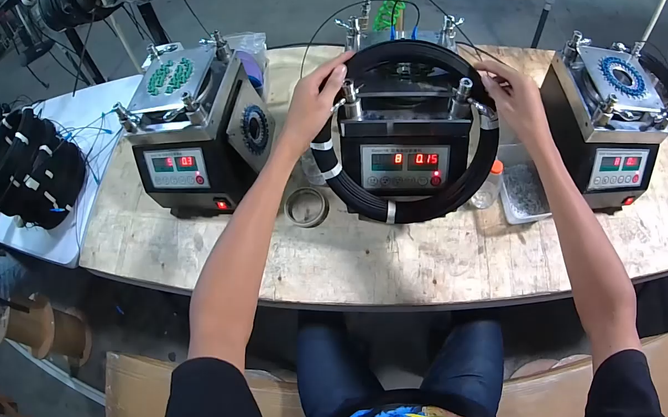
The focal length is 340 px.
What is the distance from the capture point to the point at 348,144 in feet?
1.864

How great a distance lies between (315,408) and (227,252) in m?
0.405

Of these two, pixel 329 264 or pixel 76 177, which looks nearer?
pixel 329 264

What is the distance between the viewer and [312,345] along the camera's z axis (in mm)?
697

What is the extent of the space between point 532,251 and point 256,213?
21.36 inches

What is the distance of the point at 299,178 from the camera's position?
765 millimetres

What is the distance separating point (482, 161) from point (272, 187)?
1.116 feet

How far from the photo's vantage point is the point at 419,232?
674 millimetres

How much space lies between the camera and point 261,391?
2.362ft

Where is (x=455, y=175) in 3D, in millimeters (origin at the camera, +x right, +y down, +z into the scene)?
(209, -55, 558)

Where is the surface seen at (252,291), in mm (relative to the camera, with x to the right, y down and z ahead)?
(-100, 101, 397)

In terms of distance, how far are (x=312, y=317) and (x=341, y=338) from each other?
0.109m

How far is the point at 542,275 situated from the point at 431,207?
0.940ft

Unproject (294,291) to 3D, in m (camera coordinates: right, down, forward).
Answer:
(-0.081, 0.165, 0.660)

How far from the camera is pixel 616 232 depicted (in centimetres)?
57.2

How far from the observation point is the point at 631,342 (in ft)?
0.772

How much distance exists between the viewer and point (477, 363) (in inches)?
23.72

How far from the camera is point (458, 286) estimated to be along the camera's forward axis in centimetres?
61.2

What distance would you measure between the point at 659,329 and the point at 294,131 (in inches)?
83.97

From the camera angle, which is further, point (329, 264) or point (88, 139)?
point (88, 139)
